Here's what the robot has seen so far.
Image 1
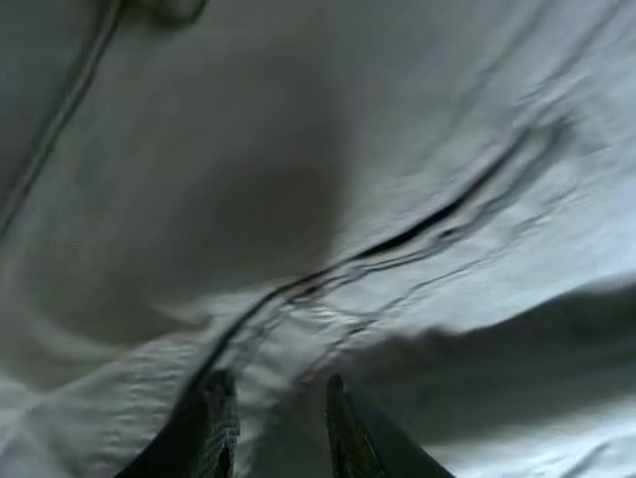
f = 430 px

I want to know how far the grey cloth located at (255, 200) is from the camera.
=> 0.096 m
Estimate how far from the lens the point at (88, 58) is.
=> 0.072 m
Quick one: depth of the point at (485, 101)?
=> 0.099 m
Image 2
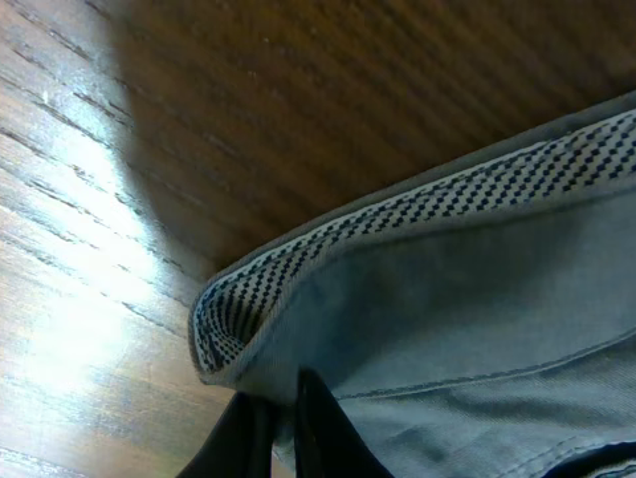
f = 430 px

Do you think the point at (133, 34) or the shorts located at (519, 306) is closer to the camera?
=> the point at (133, 34)
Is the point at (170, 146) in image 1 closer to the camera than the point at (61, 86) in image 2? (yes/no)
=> no
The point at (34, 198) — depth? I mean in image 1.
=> 0.084 m
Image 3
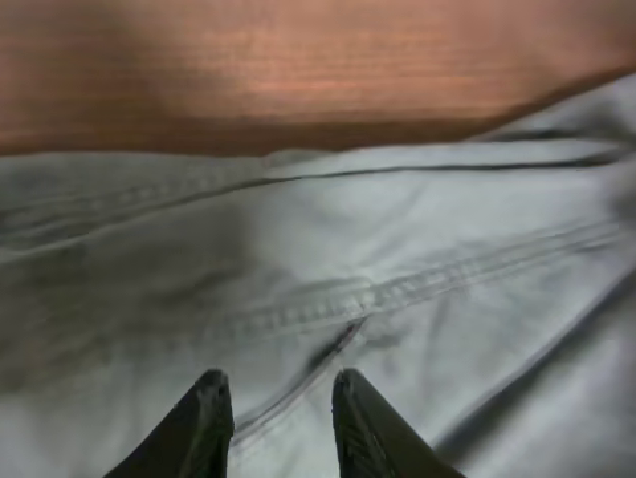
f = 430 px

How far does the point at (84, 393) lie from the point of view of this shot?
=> 0.154 m
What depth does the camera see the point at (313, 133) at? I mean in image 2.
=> 0.073 m
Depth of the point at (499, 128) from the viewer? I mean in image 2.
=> 0.076 m
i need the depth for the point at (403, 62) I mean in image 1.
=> 0.088 m
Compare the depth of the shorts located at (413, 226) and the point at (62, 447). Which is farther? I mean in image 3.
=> the shorts located at (413, 226)
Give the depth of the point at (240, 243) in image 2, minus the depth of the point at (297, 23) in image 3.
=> -0.113 m
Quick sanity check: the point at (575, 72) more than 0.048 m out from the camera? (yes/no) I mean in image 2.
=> yes
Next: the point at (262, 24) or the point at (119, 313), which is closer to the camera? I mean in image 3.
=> the point at (119, 313)
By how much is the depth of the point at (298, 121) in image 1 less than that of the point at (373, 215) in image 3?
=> 0.115 m
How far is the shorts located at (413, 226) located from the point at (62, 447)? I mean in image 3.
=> 0.173 m
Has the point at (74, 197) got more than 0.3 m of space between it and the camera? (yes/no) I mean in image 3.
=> no
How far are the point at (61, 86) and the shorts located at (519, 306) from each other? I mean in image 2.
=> 0.100 m
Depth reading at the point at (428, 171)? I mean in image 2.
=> 0.079 m
